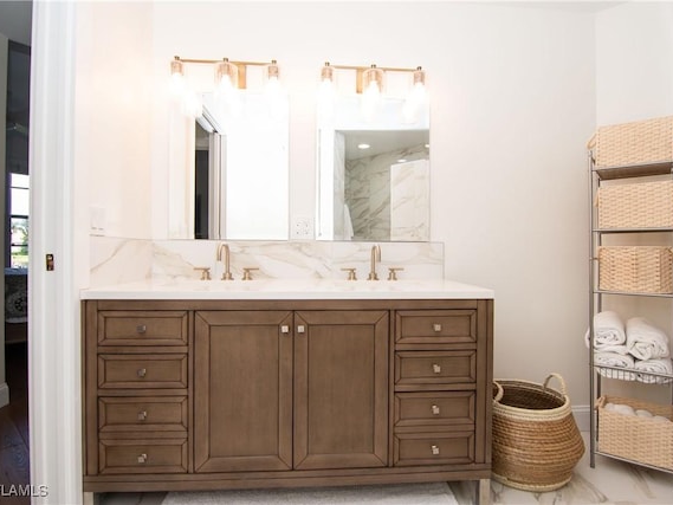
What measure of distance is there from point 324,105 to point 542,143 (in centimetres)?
123

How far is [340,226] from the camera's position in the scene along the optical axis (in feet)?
6.45

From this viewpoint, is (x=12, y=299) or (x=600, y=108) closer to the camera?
(x=600, y=108)

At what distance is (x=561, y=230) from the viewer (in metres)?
2.01

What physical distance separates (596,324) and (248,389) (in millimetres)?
1587

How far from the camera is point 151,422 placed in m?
1.35

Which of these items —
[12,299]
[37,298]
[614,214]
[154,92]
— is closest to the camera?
[37,298]

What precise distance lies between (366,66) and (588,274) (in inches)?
67.1

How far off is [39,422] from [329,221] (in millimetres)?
1427

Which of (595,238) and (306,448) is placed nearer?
(306,448)

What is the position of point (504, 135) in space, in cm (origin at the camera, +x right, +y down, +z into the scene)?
(94, -65, 200)

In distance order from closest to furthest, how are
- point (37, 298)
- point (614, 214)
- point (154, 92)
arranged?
point (37, 298)
point (614, 214)
point (154, 92)

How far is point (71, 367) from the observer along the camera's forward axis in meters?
1.29

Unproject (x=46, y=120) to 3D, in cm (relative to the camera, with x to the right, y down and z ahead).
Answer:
(-100, -46, 128)

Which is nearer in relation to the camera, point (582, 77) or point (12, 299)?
point (582, 77)

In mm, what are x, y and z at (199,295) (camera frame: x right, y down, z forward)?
(-503, 157, 1342)

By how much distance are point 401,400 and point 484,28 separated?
201 centimetres

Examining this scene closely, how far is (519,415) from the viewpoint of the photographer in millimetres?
1498

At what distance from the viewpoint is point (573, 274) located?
202cm

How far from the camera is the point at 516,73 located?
201cm

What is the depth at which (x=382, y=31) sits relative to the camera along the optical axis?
6.51 ft

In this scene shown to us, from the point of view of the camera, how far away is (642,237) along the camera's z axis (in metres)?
1.86

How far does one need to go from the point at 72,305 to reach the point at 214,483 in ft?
2.71
